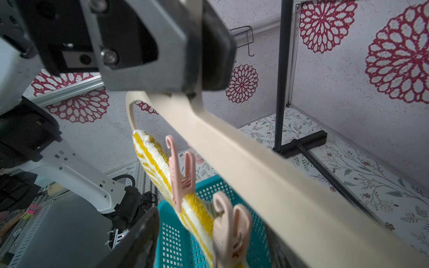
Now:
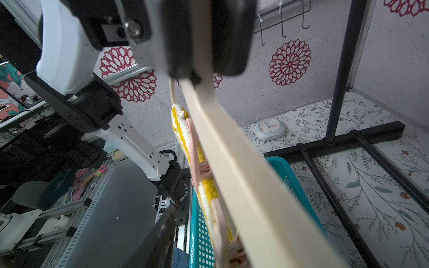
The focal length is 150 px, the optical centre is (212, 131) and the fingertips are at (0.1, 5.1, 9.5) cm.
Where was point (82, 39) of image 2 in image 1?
[14, 67]
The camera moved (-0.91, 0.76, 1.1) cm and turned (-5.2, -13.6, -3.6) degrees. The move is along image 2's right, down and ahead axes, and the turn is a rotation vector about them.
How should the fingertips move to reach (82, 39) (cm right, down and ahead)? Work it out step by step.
Same point in image 1: (14, 67)
Lens distortion: small, but non-square pixels can throw off triangulation
Depth ≈ 20.5 cm
Right of the camera ≈ -17.9 cm
Down from the camera ≈ -11.7 cm
Offset = (right, down, depth) − fingertips = (-17.9, -11.7, 20.5) − (0.1, 5.1, 9.5) = (-18.0, -16.8, 11.0) cm
Would closing now pinch that exact spot? no
